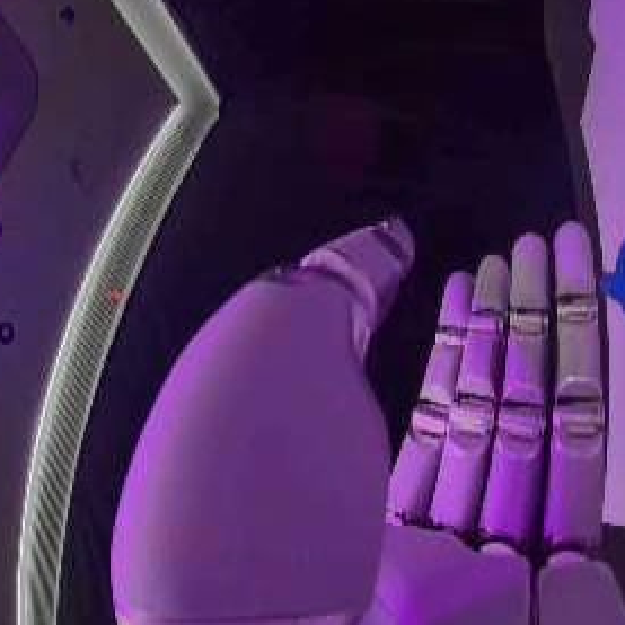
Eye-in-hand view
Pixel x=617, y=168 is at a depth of 17 cm.
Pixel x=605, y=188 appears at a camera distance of 19 cm.
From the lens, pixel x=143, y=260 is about 136 cm away.
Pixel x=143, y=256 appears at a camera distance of 136 cm.
